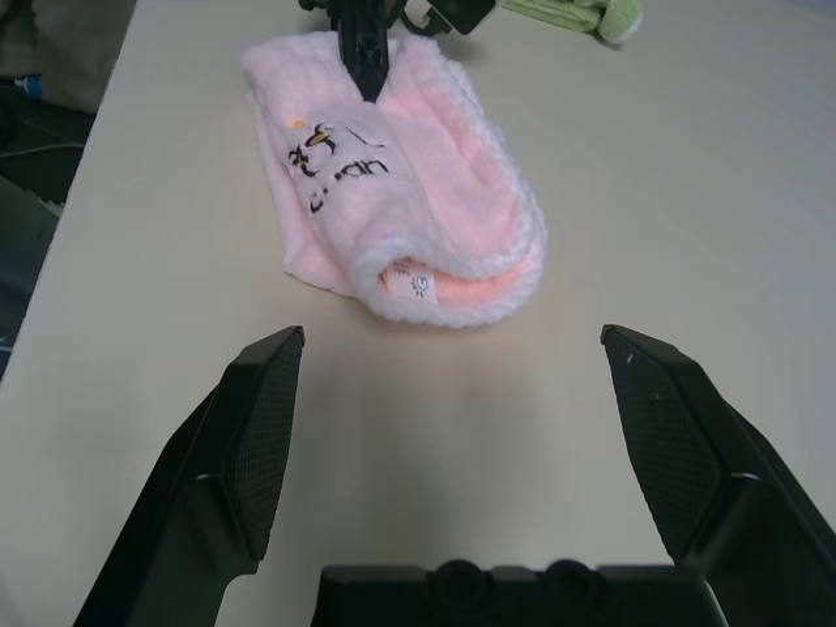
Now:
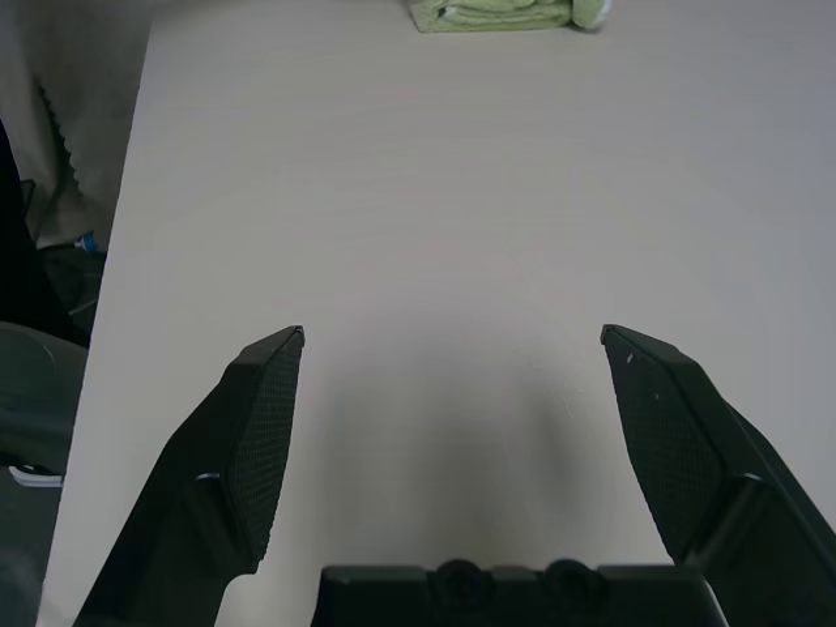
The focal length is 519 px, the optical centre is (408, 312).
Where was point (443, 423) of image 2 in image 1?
[395, 370]
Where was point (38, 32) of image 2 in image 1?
out of view
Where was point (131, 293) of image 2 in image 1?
[119, 167]
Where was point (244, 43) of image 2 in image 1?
out of view
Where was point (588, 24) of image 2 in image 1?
[613, 38]
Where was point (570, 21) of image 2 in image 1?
[595, 30]
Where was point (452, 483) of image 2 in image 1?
[392, 423]
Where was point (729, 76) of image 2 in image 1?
[715, 132]
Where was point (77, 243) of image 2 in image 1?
[18, 81]
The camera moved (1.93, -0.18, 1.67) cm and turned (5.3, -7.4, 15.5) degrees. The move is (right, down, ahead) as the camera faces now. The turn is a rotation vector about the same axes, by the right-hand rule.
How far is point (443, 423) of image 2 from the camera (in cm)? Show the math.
In image 1: (395, 370)
Lens distortion: small
Corrected for the turn = (395, 370) rotated by (-5.3, 7.4, -15.5) degrees = (485, 412)
Parallax in x = 485 - 443 = 42 px
Pixels from centre = 485 - 408 = 77 px
Depth = (focal length * move right - pixels from centre * move ahead) / parallax = (519 * 1.93 - 77 * 1.67) / 42 = (1001.67 - 128.59) / 42 = 873.08 / 42 = 20.8 cm
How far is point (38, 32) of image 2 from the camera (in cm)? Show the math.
In image 1: out of view, so can't triangulate
Estimated depth: about 108.9 cm
